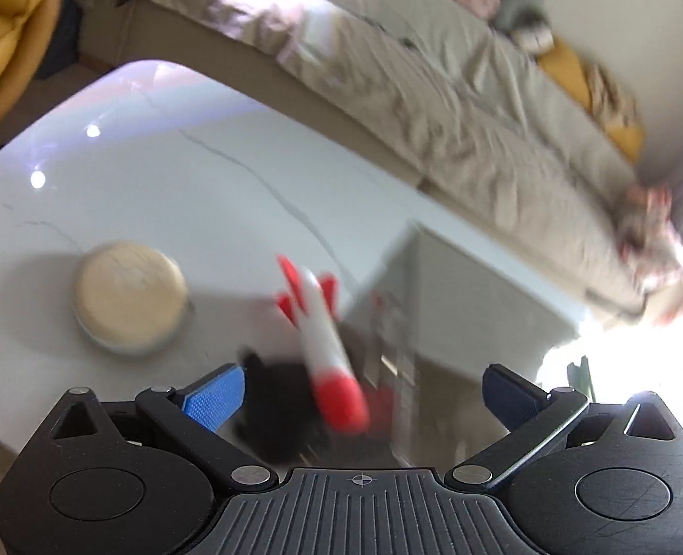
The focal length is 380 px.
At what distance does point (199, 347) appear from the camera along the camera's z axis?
12.41 inches

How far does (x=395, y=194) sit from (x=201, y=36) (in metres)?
0.740

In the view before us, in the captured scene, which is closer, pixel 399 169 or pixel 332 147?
pixel 332 147

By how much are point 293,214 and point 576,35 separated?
1.738 m

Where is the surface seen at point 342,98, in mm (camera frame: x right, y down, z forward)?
(-2, -473, 924)

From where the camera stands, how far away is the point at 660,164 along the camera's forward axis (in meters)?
1.520

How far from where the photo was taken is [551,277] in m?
1.222

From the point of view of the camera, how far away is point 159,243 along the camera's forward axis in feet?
1.151

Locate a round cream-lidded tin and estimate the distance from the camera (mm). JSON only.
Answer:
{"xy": [129, 295], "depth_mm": 269}

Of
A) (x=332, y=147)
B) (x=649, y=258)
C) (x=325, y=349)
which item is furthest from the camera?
(x=649, y=258)

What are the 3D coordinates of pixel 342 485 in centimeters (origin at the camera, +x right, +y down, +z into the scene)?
(0.0, 3.7, 6.1)

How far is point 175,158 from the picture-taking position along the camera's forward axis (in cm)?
42.6

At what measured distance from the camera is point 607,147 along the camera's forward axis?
1.404 meters

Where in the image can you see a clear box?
[411, 326]

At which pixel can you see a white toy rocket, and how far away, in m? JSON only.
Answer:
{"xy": [321, 341], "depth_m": 0.288}

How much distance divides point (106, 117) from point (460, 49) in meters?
1.387

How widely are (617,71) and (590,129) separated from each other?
0.411 meters

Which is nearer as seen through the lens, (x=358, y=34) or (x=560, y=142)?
(x=358, y=34)

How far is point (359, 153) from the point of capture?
1.044 m

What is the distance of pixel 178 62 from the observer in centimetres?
89.6
